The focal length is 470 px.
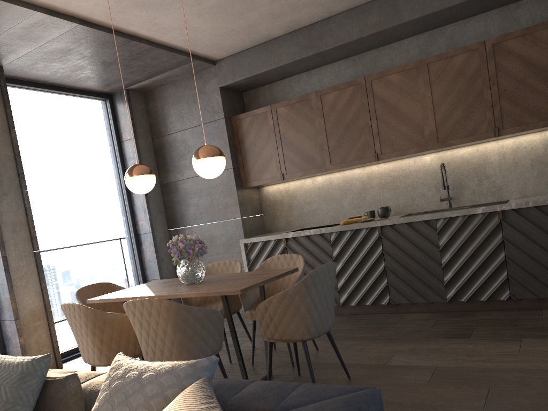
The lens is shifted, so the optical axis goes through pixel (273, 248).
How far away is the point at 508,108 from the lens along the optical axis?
421cm

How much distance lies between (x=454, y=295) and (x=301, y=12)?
10.1 ft

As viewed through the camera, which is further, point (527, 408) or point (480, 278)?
point (480, 278)

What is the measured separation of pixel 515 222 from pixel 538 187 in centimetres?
65

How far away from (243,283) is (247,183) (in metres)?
2.77

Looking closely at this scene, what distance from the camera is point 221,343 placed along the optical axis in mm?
3010

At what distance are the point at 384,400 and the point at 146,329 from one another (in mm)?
1464

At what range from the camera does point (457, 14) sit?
4436 mm

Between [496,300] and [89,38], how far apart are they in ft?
14.3

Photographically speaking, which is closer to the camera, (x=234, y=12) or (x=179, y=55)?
(x=234, y=12)

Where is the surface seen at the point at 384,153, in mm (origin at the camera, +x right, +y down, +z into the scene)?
(1128, -975, 4826)

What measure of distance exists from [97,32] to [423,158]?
3363 mm

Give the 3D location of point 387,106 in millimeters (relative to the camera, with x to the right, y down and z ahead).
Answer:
(1141, -1426, 4743)

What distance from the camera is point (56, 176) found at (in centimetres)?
525

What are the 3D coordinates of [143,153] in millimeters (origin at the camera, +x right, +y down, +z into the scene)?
(-1671, -1219, 6034)

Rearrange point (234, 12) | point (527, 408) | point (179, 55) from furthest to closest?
point (179, 55)
point (234, 12)
point (527, 408)

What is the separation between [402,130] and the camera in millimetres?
4701

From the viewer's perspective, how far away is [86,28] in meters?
4.04

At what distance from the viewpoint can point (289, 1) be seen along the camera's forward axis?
426 centimetres

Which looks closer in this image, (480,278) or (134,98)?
(480,278)

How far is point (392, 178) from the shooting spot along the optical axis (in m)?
5.17

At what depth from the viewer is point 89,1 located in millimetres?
3696

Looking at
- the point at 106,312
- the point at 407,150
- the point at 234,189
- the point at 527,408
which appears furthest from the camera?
the point at 234,189
